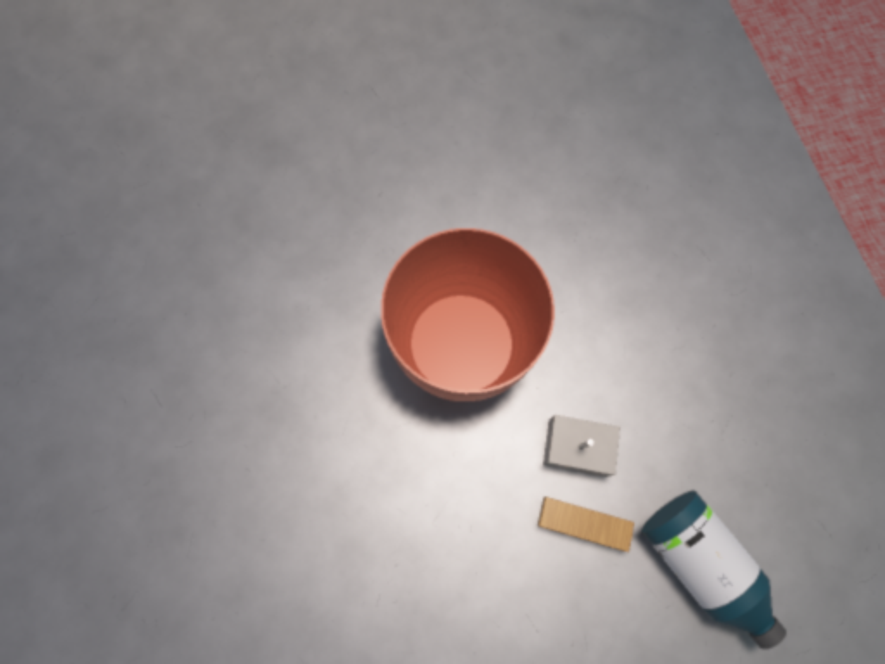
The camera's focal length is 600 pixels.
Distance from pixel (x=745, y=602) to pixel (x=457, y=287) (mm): 416
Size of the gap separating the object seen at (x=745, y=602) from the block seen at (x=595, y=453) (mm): 58
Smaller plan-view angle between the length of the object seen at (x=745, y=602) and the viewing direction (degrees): 40
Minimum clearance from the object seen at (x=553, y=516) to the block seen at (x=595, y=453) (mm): 32
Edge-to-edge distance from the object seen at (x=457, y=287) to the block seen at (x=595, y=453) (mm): 55
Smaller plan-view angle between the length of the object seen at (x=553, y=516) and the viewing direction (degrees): 78
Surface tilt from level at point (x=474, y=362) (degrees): 0
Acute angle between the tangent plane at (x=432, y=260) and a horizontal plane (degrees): 84
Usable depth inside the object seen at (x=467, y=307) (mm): 124
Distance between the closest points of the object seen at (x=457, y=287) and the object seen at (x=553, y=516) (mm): 117
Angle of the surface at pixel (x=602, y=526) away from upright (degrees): 90
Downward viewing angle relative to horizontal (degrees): 73
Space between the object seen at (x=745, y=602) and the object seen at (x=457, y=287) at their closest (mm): 191
